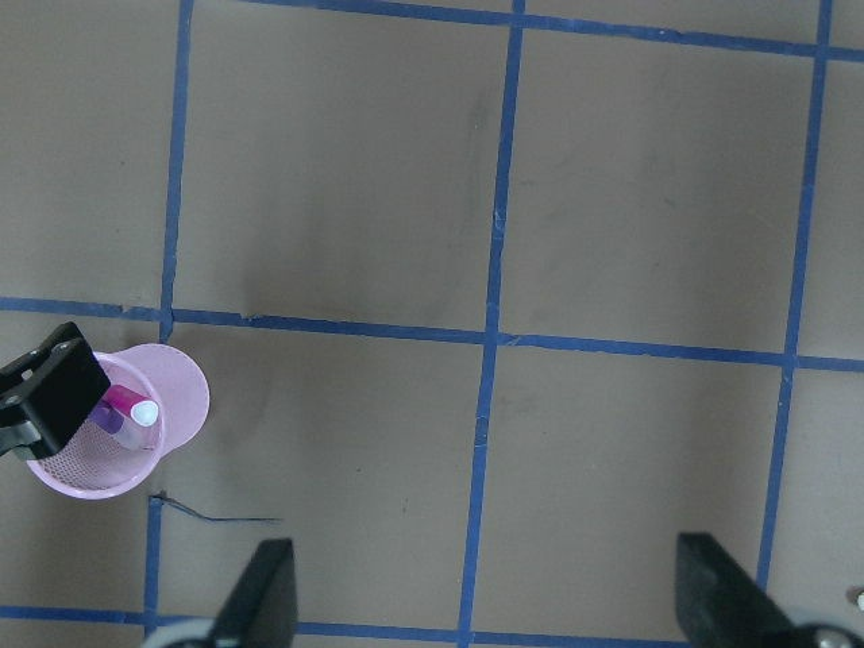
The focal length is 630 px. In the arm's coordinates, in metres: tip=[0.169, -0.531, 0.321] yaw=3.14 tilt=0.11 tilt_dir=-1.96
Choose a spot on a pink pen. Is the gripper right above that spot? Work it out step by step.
Pink pen: at (127, 401)
Spot straight below the gripper: (434, 397)
Gap right in the picture ≈ -0.193 m
Gap up in the picture ≈ 0.013 m
Picture right, in the arm's axes = (cos(yaw), sin(yaw)) = (cos(3.14), sin(3.14)) = (-1.000, 0.002)
Picture up, in the arm's axes = (-sin(yaw), cos(yaw)) = (-0.002, -1.000)
Move = gap right × picture right + gap up × picture up = -0.193 × (-1.000, 0.002) + 0.013 × (-0.002, -1.000) = (0.193, -0.013) m
Goal = tip + move = (0.169, -0.531) + (0.193, -0.013) = (0.362, -0.544) m
Distance to move = √(0.193² + (-0.013)²) = 0.193 m
Lined up (within 0.02 m)? 0.193 ≥ 0.02, so no
